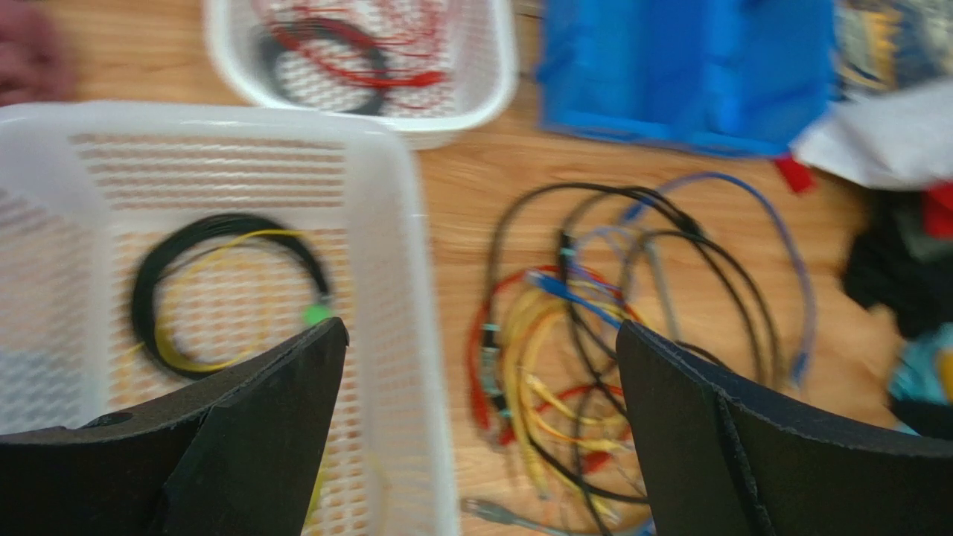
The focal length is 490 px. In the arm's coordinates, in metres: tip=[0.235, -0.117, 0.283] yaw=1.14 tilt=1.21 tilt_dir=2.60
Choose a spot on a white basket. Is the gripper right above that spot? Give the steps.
White basket: pixel (120, 168)
Going straight down, the gripper lands at: (393, 388)
Offset right in the picture ≈ -0.199 m
Offset up in the picture ≈ 0.140 m
Picture right, in the arm's axes = (cos(yaw), sin(yaw)) = (cos(1.14), sin(1.14)) = (0.418, 0.909)
Picture up, in the arm's axes = (-sin(yaw), cos(yaw)) = (-0.909, 0.418)
Move = offset right * picture right + offset up * picture up = -0.199 * (0.418, 0.909) + 0.140 * (-0.909, 0.418) = (-0.210, -0.122) m
Target = tip + move = (0.235, -0.117) + (-0.210, -0.122) = (0.025, -0.239) m
Distance to move = sqrt((-0.210)^2 + (-0.122)^2) = 0.243 m
Lined up (within 0.02 m)? 0.243 >= 0.02, so no
